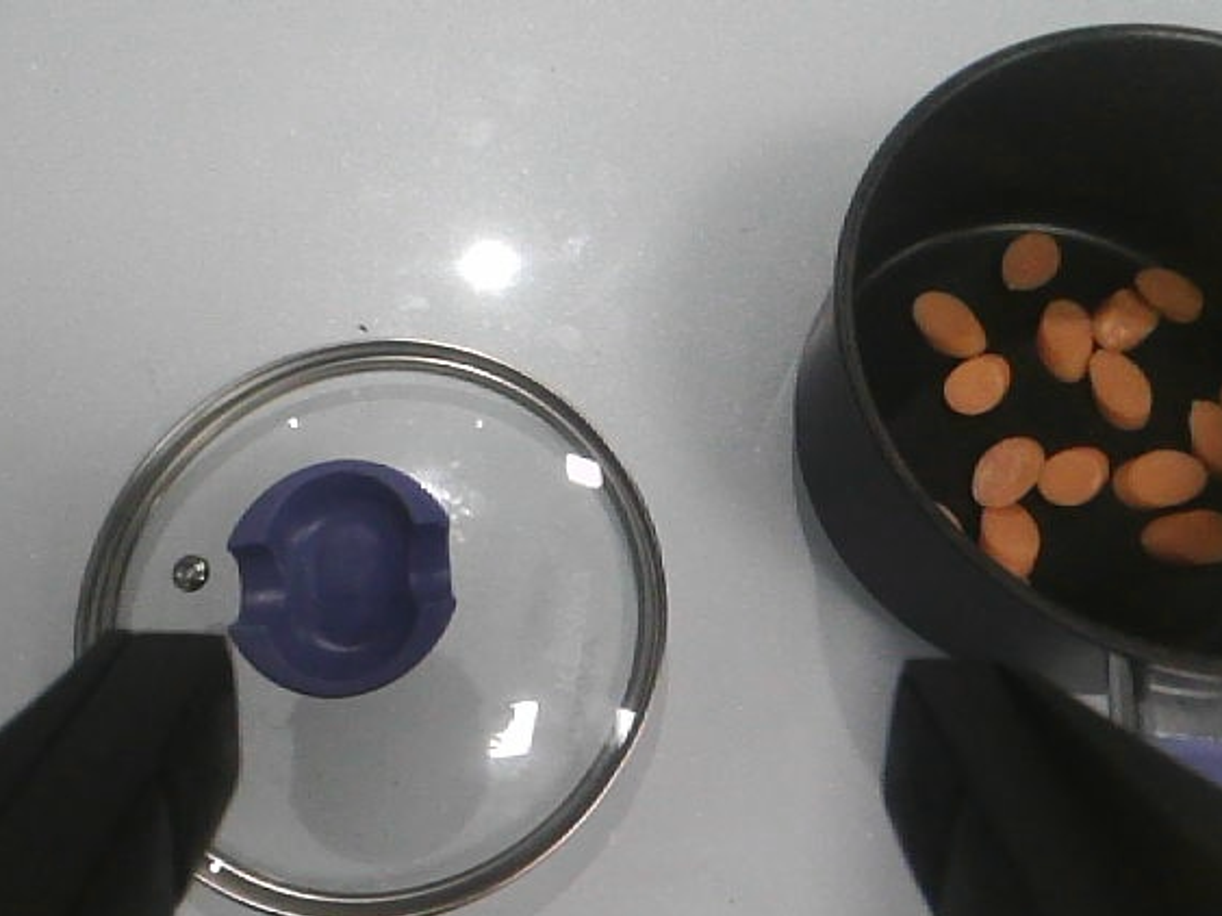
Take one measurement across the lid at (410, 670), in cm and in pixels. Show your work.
Physical span ≈ 17.3 cm
Edges: (254, 372), (517, 874)
Span in pixels = √((517 − 254)² + (874 − 372)²) = 567 px
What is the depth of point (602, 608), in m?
0.32
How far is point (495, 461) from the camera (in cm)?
33.8
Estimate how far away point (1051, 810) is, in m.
0.08
